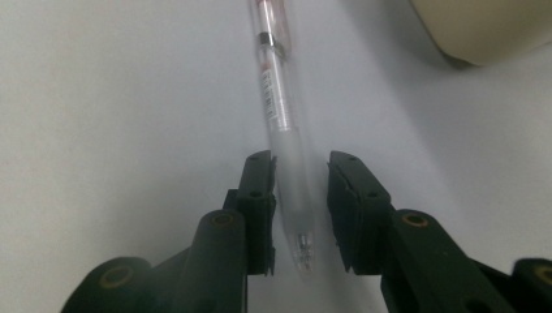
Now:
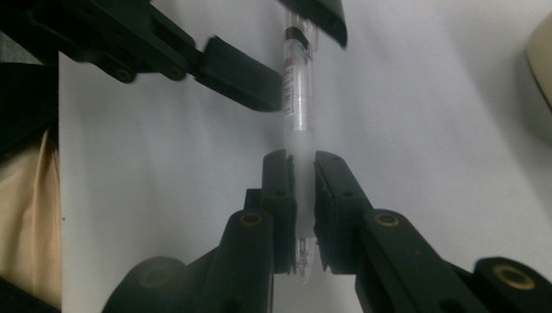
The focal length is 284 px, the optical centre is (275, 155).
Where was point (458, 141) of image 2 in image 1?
[322, 63]
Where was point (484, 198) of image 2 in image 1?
[355, 128]
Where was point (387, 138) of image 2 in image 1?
[237, 70]
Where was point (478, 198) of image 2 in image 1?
[347, 129]
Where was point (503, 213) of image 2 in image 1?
[375, 142]
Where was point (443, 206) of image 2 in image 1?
[308, 144]
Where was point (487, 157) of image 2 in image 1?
[355, 78]
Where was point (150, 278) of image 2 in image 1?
on the gripper
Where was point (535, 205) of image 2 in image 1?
[409, 127]
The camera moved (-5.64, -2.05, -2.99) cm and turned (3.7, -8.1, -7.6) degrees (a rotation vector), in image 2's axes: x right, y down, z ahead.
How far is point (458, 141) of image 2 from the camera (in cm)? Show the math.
Same point in image 1: (322, 63)
Lens distortion: small
With the camera's turn undone = (322, 63) rotated by (-3.7, 8.1, 7.6) degrees = (374, 90)
Disparity in x = 374 - 458 = -84 px
Pixels from centre = 374 - 275 = 99 px
Depth = (focal length * move right - pixels from centre * move ahead) / disparity = (284 * (-5.64) - 99 * (-2.99)) / (-84) = (-1601.76 - (-296.01)) / (-84) = -1305.75 / (-84) = 15.5 cm
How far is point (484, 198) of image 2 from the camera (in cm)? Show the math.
Same point in image 1: (355, 128)
Lens distortion: small
With the camera's turn undone = (355, 128) rotated by (-3.7, 8.1, 7.6) degrees = (402, 160)
Disparity in x = 402 - 484 = -82 px
Pixels from centre = 402 - 275 = 127 px
Depth = (focal length * move right - pixels from centre * move ahead) / disparity = (284 * (-5.64) - 127 * (-2.99)) / (-82) = (-1601.76 - (-379.73)) / (-82) = -1222.03 / (-82) = 14.9 cm
